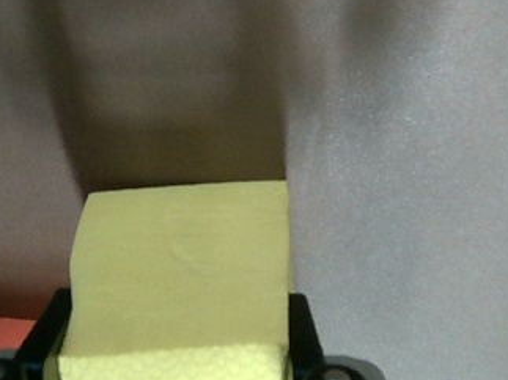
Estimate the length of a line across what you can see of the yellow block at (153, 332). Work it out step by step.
True span ≈ 4.7 cm
Endpoints: (68, 332), (287, 332)
Span in the image = 287 - 68 = 219 px
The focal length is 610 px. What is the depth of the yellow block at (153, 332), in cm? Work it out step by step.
Depth = focal length · true span / span in the image = 610 · 4.7 / 219 = 13.1 cm
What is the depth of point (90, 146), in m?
0.181
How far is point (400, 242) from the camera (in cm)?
18.6
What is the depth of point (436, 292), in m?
0.195
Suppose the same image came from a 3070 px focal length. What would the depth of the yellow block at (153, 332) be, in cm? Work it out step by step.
Depth = focal length · true span / span in the image = 3070 · 4.7 / 219 = 65.9 cm
